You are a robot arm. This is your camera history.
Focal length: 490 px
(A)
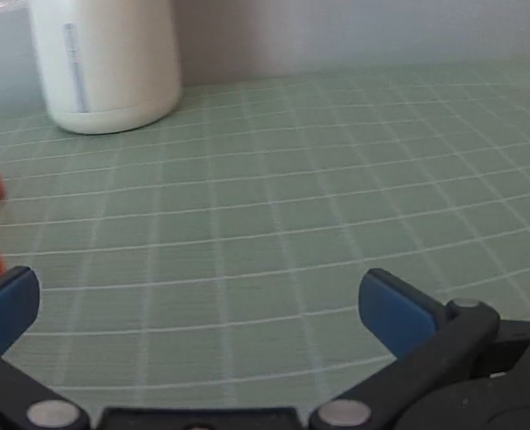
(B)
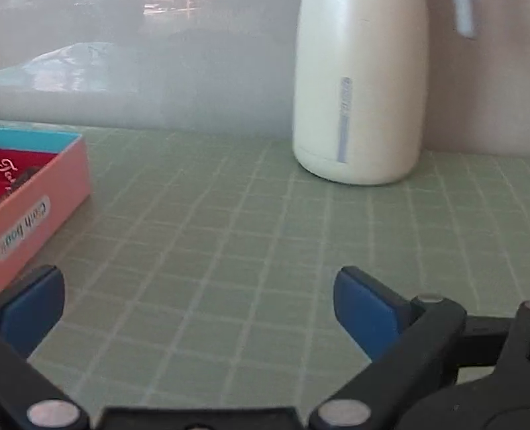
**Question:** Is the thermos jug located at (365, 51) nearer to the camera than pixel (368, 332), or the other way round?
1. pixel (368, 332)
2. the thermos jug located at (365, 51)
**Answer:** 1.

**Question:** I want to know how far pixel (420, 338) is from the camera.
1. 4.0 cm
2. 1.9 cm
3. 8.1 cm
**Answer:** 3.

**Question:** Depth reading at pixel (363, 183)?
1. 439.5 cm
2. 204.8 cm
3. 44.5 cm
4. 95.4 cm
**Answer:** 3.

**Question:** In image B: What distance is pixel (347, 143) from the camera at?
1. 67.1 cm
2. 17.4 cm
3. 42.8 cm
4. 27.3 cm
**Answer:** 3.

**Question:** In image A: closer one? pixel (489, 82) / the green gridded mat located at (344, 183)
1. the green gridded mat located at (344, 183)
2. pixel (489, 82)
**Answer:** 1.

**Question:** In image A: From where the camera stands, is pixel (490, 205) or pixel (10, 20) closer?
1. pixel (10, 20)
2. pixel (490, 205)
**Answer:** 2.

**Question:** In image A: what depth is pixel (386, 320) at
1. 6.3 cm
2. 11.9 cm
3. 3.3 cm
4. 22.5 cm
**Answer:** 2.

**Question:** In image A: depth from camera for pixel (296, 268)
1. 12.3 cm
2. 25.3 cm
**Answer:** 2.

